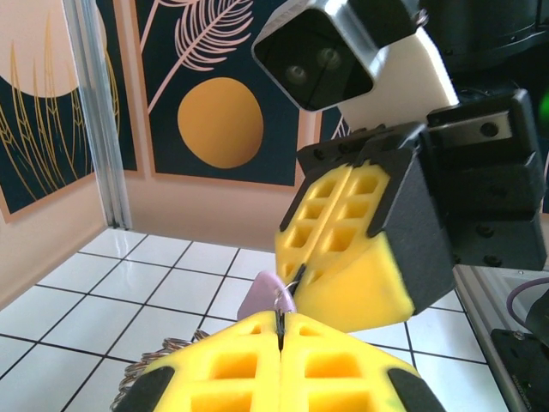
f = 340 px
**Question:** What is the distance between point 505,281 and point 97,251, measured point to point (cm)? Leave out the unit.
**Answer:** 76.5

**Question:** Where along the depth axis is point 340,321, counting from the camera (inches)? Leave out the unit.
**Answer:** 4.4

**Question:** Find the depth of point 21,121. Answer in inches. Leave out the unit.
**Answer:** 21.2

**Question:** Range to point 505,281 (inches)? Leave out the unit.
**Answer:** 24.1

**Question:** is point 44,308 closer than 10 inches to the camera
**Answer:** Nope.

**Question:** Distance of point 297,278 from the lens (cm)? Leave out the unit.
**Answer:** 11.6

